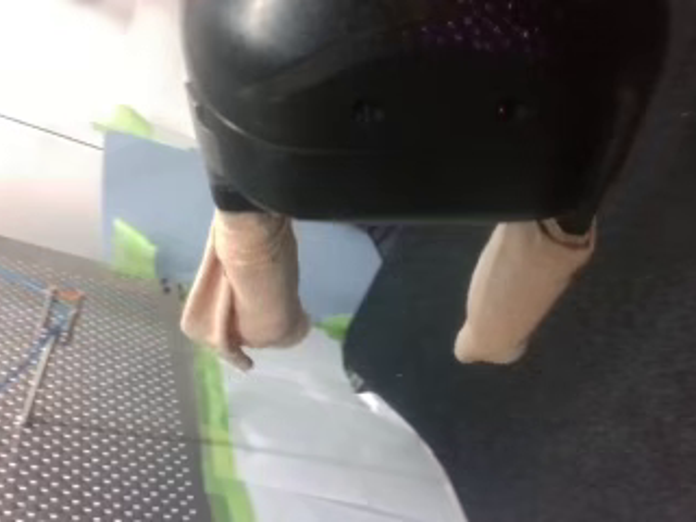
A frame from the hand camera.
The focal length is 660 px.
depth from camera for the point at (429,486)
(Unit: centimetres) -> Depth: 96.6 cm.
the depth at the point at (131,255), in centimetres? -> Around 112.3 cm.
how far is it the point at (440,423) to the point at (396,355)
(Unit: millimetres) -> Looks like 155 mm.
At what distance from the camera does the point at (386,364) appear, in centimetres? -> About 113.6 cm from the camera.
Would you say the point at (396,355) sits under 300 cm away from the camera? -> Yes
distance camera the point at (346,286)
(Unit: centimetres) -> It's roughly 143.8 cm from the lens.
